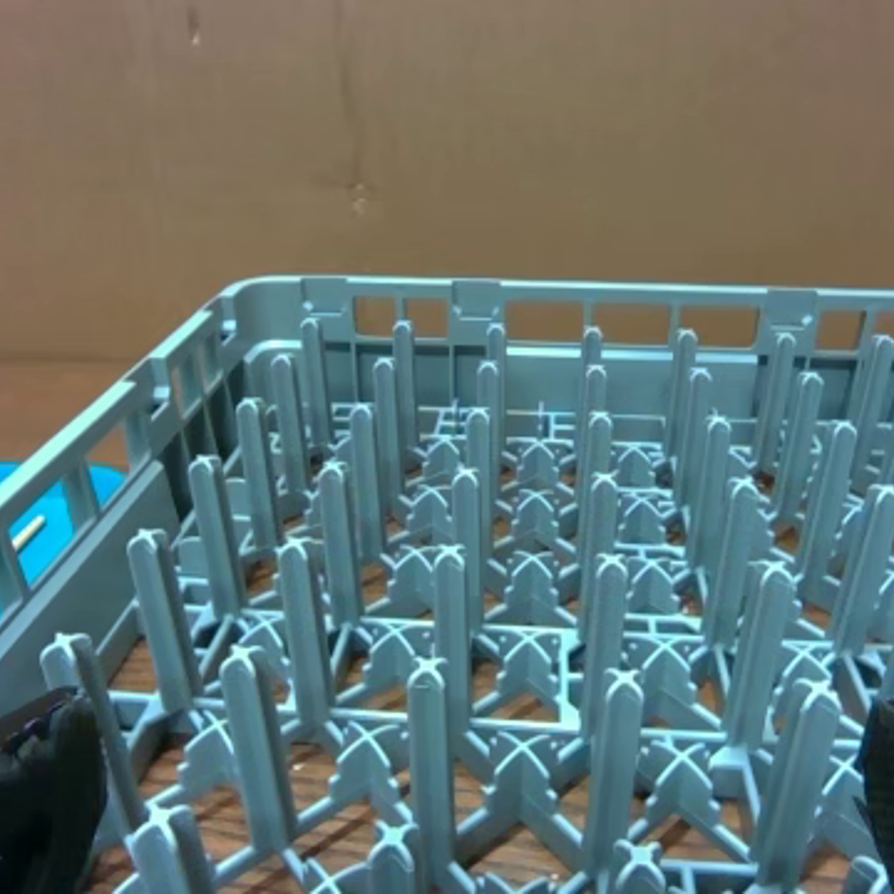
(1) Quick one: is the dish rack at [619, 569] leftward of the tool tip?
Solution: No.
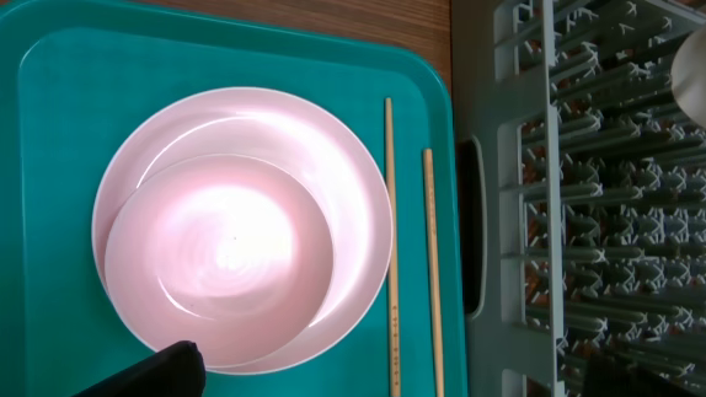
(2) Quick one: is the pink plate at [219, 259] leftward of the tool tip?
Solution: Yes.
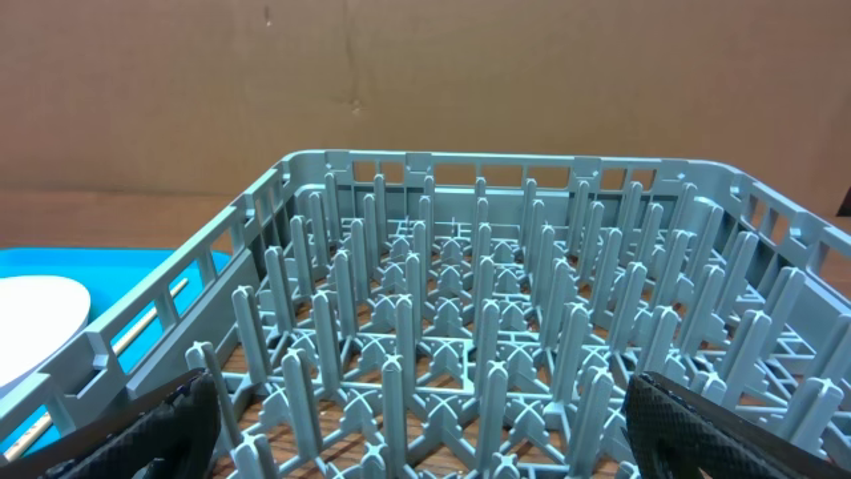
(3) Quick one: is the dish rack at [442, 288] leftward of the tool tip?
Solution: No.
